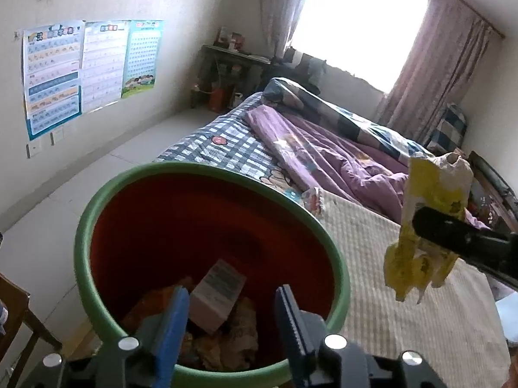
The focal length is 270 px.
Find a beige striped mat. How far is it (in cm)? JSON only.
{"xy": [428, 335], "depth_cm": 27.6}
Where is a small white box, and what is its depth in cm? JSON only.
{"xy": [215, 296], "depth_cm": 30.9}
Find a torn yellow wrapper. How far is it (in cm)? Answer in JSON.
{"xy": [428, 197], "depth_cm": 13.9}
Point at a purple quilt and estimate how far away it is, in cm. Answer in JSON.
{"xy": [321, 149], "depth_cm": 132.5}
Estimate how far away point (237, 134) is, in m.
1.302
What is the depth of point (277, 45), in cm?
224.6
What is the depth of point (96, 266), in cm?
20.7
